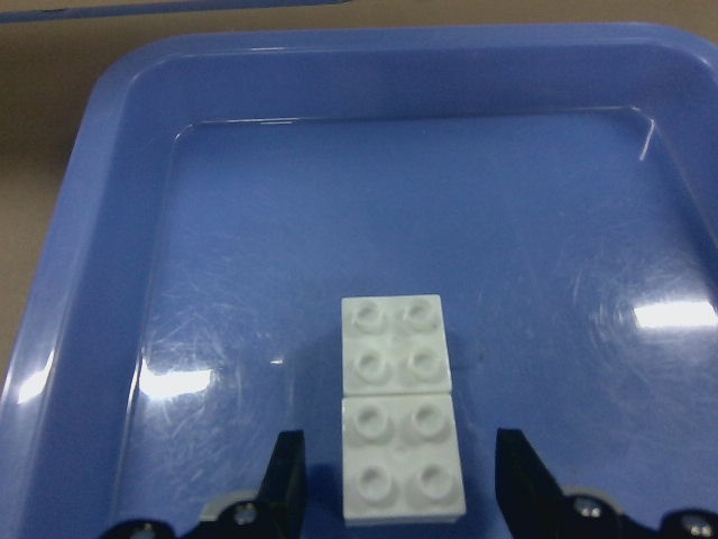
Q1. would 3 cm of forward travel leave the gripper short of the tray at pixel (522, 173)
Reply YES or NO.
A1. YES

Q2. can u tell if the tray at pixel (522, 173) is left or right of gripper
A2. right

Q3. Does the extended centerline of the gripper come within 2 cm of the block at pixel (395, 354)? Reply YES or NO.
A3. NO

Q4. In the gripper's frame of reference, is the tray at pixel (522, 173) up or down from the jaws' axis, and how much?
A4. up: 9.4 cm

